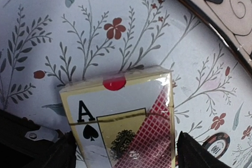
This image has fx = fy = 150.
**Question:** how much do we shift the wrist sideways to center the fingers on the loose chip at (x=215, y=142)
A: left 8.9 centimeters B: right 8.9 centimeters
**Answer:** B

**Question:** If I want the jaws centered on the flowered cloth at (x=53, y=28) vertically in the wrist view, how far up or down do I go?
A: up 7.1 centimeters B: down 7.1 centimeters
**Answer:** A

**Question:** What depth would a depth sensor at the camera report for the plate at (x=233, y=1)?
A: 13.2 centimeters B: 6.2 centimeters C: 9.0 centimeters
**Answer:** C

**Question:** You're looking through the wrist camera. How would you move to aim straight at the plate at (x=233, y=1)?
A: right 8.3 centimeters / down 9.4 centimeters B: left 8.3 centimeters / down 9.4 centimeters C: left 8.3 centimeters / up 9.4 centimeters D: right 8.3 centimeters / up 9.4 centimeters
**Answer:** D

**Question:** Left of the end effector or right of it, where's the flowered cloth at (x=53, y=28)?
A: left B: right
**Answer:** A

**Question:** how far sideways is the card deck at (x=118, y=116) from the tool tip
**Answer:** left 0.5 centimeters

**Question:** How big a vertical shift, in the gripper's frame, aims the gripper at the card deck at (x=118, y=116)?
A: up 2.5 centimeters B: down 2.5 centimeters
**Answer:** A

